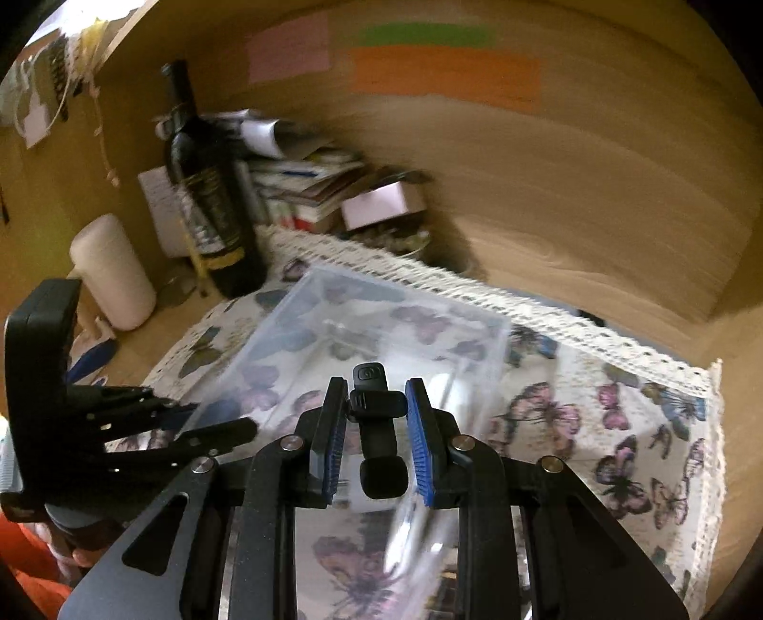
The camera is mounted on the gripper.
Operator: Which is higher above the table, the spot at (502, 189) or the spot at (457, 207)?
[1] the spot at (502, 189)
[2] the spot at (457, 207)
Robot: [1] the spot at (502, 189)
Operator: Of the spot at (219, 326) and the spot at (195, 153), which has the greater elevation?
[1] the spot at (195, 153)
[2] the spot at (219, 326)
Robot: [1] the spot at (195, 153)
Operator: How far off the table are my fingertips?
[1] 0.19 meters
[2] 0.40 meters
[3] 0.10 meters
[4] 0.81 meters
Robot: [3] 0.10 meters
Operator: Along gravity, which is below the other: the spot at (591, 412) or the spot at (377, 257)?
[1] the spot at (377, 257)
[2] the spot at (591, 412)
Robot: [2] the spot at (591, 412)
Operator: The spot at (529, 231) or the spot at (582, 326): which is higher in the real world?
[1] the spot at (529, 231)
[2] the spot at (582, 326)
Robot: [1] the spot at (529, 231)
